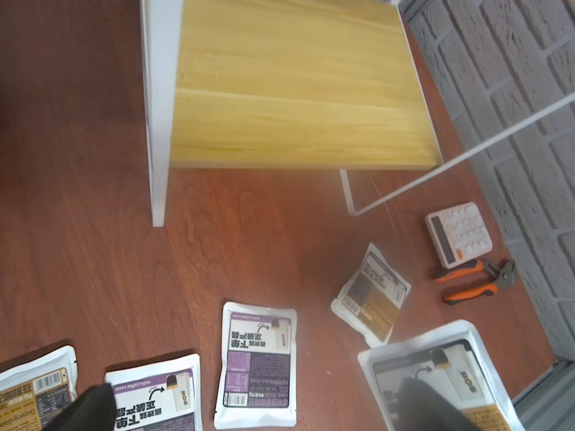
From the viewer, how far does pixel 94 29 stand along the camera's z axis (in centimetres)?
38.5

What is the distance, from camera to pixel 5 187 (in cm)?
29.8

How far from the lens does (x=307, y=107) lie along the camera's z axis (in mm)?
281

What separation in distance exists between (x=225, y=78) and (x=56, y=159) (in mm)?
227

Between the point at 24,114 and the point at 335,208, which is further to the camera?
the point at 335,208

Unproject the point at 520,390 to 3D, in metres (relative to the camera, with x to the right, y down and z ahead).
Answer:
(0.366, 0.261, 0.521)

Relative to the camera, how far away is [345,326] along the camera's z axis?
0.423m

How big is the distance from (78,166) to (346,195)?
36.2 centimetres

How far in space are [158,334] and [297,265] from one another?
18.9cm

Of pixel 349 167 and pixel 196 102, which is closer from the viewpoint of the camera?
pixel 196 102

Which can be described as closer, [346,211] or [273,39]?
[273,39]

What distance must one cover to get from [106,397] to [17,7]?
1.608ft

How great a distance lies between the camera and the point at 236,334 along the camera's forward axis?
355mm

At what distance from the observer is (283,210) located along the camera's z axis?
0.430 m

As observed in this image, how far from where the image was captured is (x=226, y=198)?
1.312 ft

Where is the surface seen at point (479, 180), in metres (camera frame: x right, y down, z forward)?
(0.390, -0.066, 0.671)

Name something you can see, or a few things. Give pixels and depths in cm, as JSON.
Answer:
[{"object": "white calculator", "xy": [458, 233], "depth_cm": 54.3}]

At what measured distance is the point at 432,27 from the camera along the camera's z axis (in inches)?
26.60
